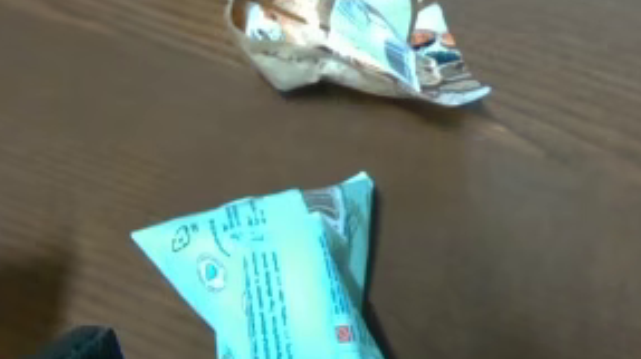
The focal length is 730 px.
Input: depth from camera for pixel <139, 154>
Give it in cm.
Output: Close to 32.7 cm.
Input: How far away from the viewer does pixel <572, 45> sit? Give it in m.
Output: 0.369 m from the camera.
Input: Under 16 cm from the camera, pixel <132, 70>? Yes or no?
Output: no
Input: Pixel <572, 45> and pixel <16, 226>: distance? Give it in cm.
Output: Estimated: 26.9 cm.
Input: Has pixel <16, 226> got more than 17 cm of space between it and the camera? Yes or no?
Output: yes
